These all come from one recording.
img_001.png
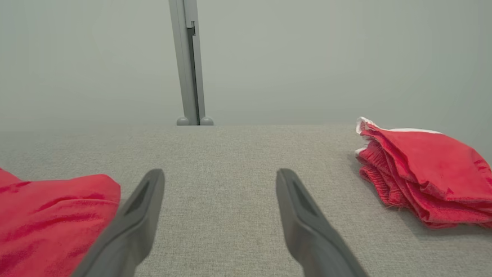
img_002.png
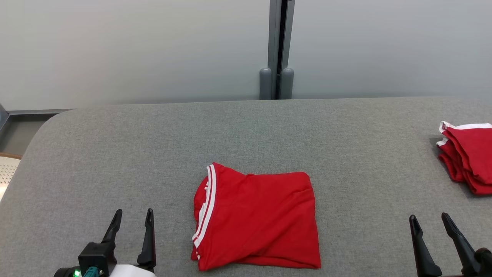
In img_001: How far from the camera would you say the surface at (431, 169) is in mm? 301mm
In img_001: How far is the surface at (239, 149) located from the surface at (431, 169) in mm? 227mm
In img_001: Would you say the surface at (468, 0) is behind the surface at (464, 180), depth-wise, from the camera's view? yes
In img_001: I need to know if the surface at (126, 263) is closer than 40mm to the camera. no
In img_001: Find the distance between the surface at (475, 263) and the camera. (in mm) 251mm
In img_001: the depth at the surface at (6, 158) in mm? 387mm
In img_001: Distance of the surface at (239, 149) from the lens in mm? 408mm
